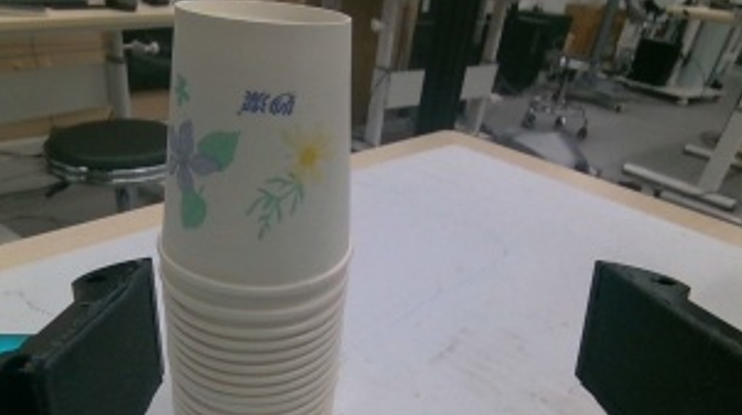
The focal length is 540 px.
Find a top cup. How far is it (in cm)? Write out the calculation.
Location: (259, 195)
Edge pixels: (170, 140), (346, 144)
Size in pixels = √((346 - 170)² + (144 - 140)²) = 176 px
Physical size ≈ 5.5 cm
Depth = focal length · physical size / size in pixels = 540 · 5.5 / 176 = 16.9 cm
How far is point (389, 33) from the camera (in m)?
2.18
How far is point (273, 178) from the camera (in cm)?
15.9
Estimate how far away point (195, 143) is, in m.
0.16
